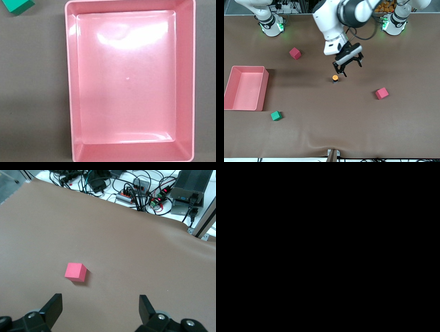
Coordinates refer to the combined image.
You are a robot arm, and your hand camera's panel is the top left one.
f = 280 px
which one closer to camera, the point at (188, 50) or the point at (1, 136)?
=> The point at (188, 50) is in front.
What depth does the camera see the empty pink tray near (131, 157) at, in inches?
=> Estimated at 22.4 in.
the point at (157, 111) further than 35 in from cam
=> No
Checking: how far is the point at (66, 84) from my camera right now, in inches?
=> 24.7 in.
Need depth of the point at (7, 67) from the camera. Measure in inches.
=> Maybe 24.5 in.
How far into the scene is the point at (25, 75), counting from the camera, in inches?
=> Looks like 24.6 in.
